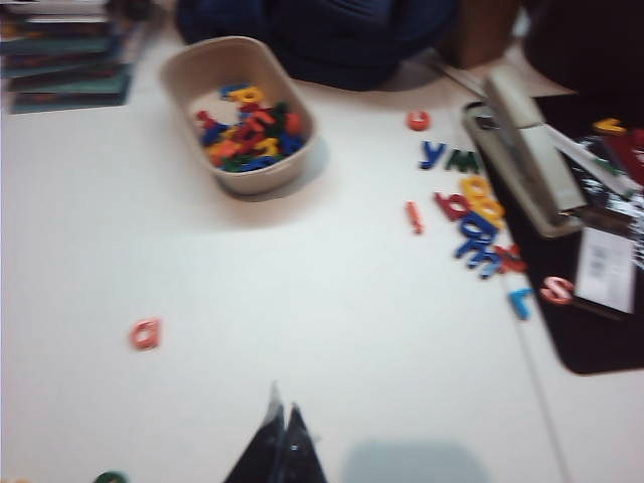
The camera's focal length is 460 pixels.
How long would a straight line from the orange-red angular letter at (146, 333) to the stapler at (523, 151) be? Roughly 34.6 centimeters.
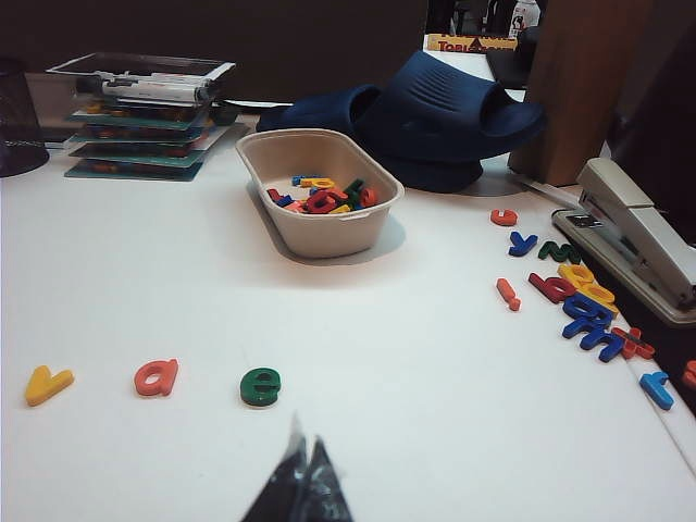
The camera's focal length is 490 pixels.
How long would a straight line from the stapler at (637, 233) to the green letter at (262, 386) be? Roughly 29.4 centimeters.
